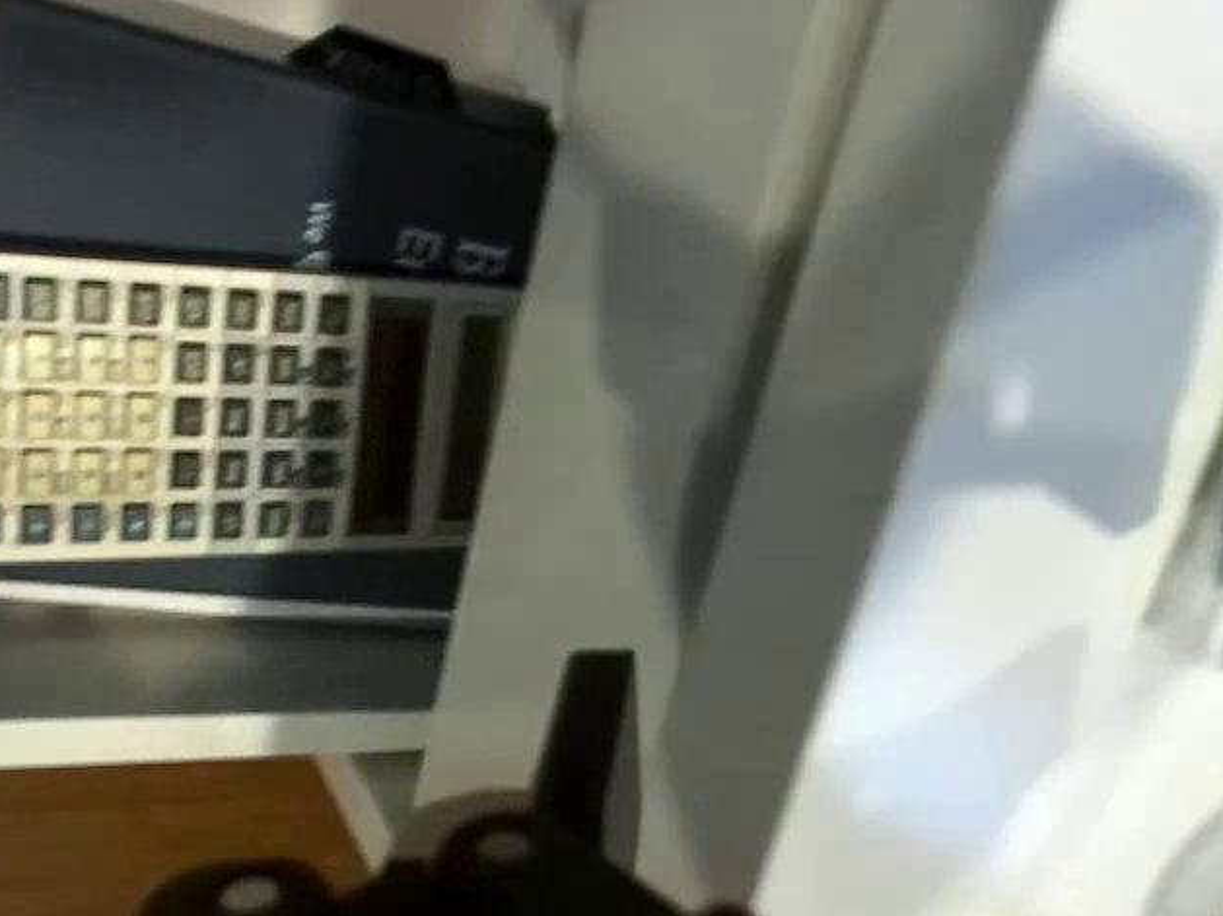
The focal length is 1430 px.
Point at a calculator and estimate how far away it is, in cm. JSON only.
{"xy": [174, 409], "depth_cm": 33.0}
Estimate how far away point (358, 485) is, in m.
0.36
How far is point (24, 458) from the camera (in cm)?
31.6
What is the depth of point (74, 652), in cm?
35.3
